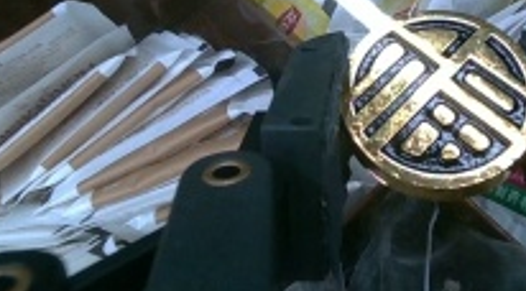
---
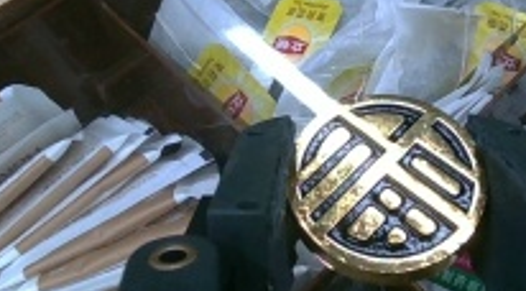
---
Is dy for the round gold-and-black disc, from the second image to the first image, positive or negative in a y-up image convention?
positive
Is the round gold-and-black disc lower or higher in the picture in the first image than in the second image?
higher
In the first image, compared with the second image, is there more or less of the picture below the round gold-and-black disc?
more
